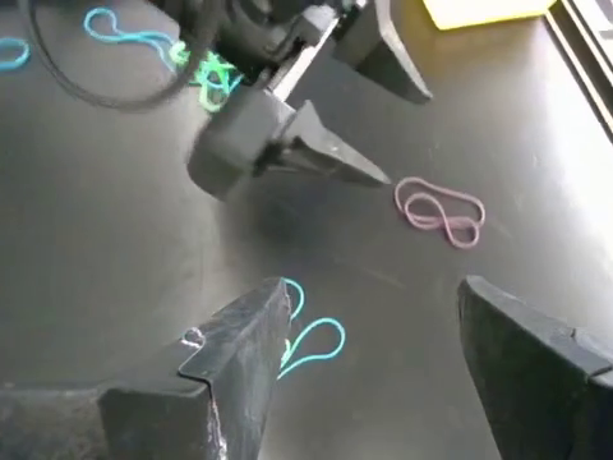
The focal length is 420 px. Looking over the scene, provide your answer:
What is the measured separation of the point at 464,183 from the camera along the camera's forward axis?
353 mm

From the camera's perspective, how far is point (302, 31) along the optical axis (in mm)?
238

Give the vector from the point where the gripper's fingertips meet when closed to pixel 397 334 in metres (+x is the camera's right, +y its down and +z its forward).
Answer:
(0.048, 0.058, 0.196)

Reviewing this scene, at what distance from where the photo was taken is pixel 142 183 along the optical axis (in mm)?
360

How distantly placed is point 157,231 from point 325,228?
0.134 metres

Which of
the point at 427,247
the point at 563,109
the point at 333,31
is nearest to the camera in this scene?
the point at 333,31

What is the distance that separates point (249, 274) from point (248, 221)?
0.147 feet

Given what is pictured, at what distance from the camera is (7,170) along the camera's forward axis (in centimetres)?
37.0

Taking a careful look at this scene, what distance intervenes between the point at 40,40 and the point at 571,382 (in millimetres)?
520

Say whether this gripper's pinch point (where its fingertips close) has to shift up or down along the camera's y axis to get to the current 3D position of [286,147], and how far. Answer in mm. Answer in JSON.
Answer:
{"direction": "up", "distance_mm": 63}

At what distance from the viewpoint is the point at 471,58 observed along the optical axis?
41.1 centimetres

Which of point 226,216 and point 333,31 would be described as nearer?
point 333,31

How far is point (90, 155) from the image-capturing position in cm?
37.3

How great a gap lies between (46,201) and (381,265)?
278 millimetres

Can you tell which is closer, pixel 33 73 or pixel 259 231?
pixel 259 231

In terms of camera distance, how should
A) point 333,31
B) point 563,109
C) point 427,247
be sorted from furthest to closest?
point 563,109 → point 427,247 → point 333,31

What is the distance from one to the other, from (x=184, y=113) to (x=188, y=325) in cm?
19.3

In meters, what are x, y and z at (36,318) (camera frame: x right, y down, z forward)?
(-0.197, 0.065, 0.319)

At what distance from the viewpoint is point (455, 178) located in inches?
13.97

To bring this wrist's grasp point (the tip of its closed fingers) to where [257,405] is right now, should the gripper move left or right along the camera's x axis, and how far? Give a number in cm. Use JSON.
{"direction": "left", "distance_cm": 2.9}

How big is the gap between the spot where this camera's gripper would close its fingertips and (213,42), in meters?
0.188

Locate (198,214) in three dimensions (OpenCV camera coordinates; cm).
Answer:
(-8.7, -1.3, 34.7)

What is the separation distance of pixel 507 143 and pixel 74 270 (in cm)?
38.1

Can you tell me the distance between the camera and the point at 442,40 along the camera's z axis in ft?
1.378

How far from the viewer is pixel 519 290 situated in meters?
0.314

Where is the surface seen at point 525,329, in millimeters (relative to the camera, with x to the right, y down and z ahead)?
(39, 18, 71)

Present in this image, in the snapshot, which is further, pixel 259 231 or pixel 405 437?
pixel 259 231
